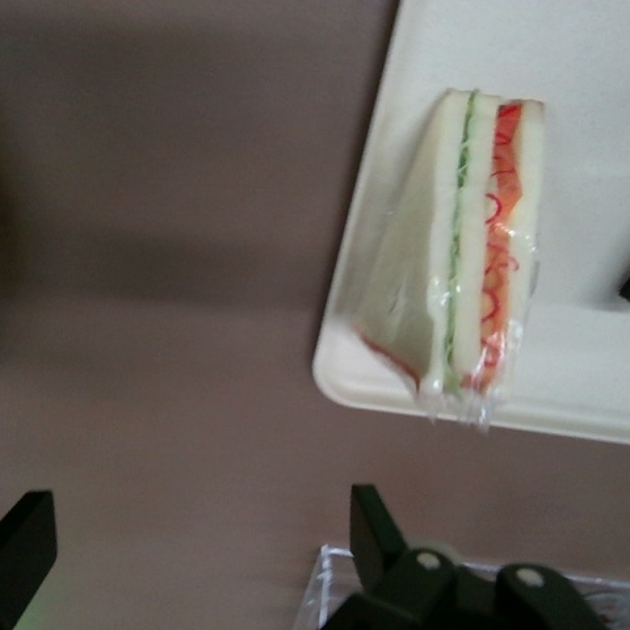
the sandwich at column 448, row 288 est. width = 0.072 metres
